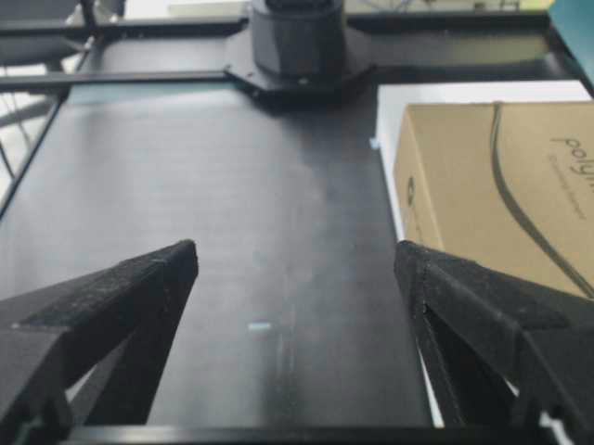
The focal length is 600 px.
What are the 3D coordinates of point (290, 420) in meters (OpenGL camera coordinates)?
(-0.002, -0.139, -0.441)

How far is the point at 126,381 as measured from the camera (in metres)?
0.12

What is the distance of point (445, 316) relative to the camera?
11.8 cm

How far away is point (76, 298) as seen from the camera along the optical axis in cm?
10.4

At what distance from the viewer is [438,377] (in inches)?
4.93

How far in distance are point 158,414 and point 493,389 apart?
0.37m

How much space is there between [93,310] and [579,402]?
73mm

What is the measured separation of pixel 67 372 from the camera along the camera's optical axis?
0.283 feet

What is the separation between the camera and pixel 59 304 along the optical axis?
0.328ft

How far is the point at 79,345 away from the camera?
90mm

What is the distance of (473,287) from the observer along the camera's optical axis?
0.11 m

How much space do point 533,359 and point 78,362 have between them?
65 millimetres

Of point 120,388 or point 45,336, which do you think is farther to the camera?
point 120,388

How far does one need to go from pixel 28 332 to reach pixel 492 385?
87 millimetres

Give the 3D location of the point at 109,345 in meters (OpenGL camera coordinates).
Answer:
(-0.031, -0.019, -0.102)

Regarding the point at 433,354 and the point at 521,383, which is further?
the point at 433,354

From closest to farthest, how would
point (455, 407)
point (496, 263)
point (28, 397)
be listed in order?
point (28, 397) → point (455, 407) → point (496, 263)
